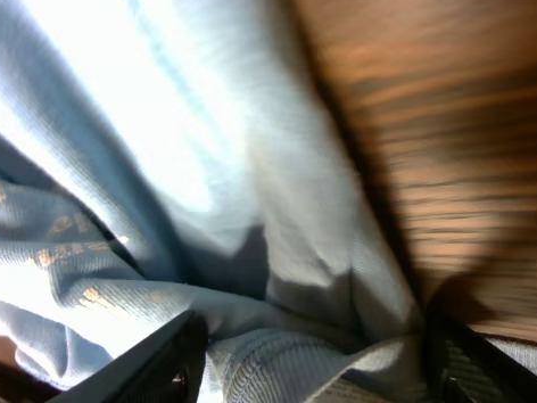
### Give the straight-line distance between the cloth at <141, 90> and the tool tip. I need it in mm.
74 millimeters.

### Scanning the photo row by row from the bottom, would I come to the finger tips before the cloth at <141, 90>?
Yes.

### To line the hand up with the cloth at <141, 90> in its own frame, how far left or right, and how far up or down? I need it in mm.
Left: 42 millimeters, up: 57 millimeters.

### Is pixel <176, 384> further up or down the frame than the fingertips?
Down.

